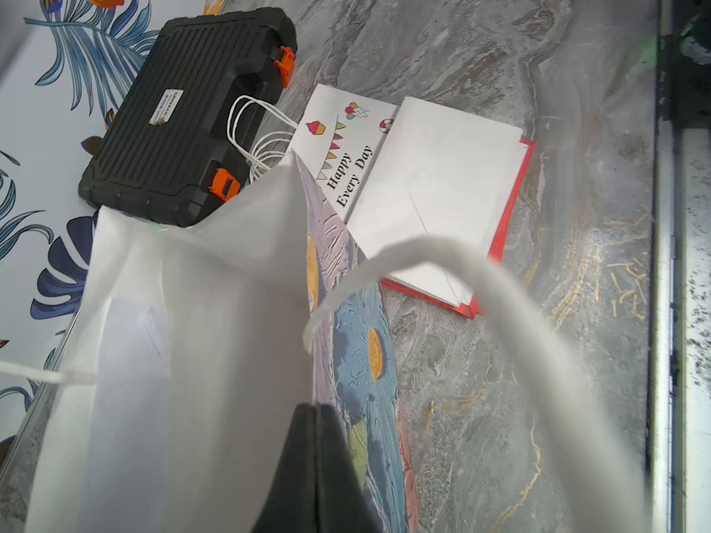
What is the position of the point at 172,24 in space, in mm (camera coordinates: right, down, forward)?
(-336, -416, 503)

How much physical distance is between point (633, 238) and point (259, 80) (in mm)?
493

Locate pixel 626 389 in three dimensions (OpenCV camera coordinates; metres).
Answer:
(0.236, 0.100, 0.308)

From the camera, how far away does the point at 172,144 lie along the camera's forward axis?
41.1cm

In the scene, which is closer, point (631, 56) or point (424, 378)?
point (424, 378)

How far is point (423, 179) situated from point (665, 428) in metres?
0.290

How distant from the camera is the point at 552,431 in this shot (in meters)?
0.309

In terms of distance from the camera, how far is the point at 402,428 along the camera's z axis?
330mm

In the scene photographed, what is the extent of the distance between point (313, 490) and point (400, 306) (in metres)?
0.303

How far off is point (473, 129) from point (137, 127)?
1.615 feet

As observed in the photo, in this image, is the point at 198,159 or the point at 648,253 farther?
the point at 198,159

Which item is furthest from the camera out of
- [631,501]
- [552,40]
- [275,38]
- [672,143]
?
[275,38]

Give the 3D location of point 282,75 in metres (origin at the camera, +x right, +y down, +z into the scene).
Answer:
(-0.120, -0.290, 0.469)

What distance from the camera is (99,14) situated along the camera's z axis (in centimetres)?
42.2

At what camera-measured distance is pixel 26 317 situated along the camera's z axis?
1.376ft

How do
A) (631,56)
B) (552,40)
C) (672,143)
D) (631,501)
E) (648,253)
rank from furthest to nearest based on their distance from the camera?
(552,40), (631,56), (672,143), (648,253), (631,501)

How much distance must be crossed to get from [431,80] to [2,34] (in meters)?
0.574

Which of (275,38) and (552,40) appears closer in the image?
(552,40)

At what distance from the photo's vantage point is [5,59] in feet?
1.095

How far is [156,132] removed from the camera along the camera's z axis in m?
0.427

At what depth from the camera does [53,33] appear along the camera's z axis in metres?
0.373

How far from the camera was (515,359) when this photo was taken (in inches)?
12.97

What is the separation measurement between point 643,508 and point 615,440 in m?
0.045
